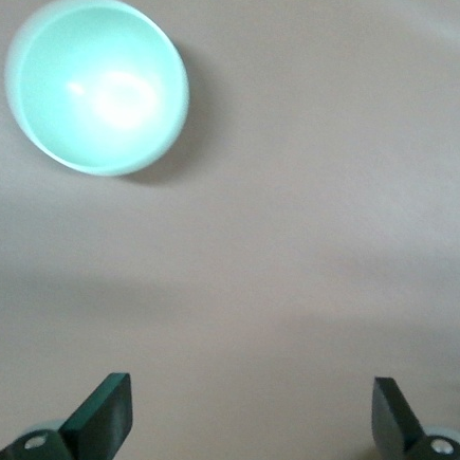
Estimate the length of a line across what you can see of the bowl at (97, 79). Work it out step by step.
Real size: about 13.4 cm
Edges: (36, 145), (156, 26)
Size in the image = sqrt((156 - 36)^2 + (145 - 26)^2) = 169 px
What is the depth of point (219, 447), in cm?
41.2
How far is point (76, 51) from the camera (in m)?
0.348
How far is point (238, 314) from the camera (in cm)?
40.1
